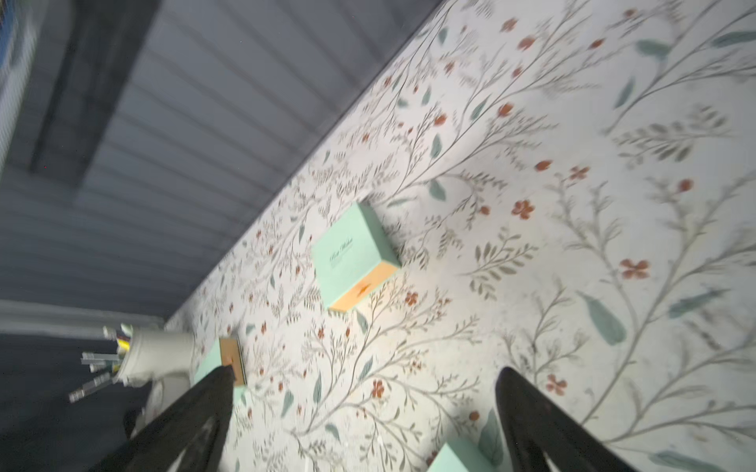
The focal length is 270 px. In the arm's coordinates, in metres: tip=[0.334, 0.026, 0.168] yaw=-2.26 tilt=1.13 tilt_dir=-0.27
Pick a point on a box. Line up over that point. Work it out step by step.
Box: at (355, 261)
Where the gripper would land: (503, 388)
Offset right in the picture ~ -0.116 m
Offset up in the picture ~ 0.114 m
Picture right, in the arm's axes = (cos(yaw), sin(yaw)) = (cos(-2.26), sin(-2.26)) = (-0.636, -0.772)
Picture up, in the arm's axes = (-sin(yaw), cos(yaw)) = (0.772, -0.636)
Move = offset right * picture right + offset up * picture up = -0.116 * (-0.636, -0.772) + 0.114 * (0.772, -0.636) = (0.162, 0.017) m
Goal = tip + move = (0.334, 0.026) + (0.162, 0.017) = (0.496, 0.043) m
Distance to move = sqrt(0.162**2 + 0.017**2) = 0.163 m
Lined up to begin with (within 0.02 m)? 0.163 >= 0.02, so no
